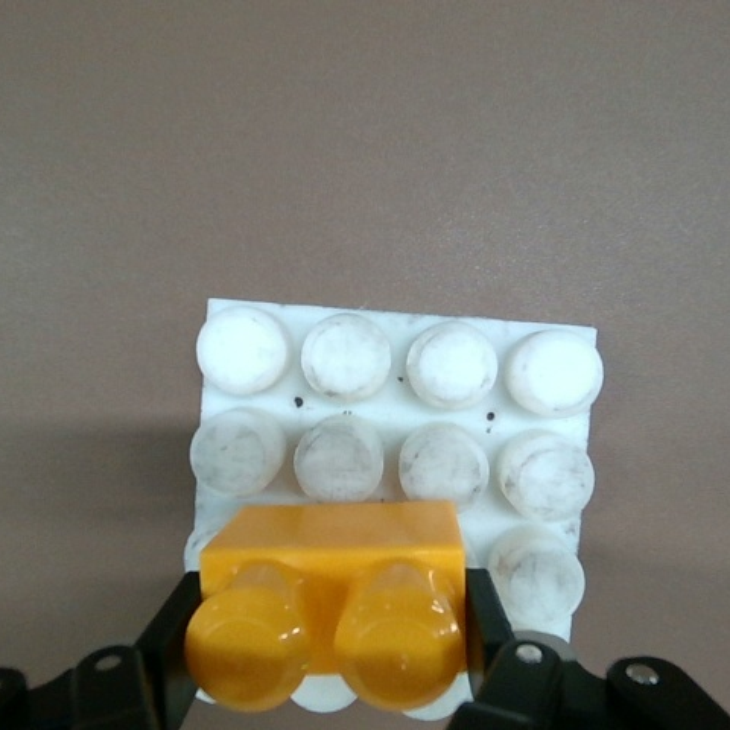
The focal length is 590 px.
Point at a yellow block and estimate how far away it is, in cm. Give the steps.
Position in the image: (315, 589)
Edge pixels: (199, 607), (462, 604)
Span in the image = √((462 − 199)² + (607 − 604)²) = 263 px
Real span ≈ 5.8 cm
Depth = focal length × real span / span in the image = 590 × 5.8 / 263 = 13.0 cm
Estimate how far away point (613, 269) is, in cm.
19.5
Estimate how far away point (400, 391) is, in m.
0.19
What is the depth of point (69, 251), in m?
0.20
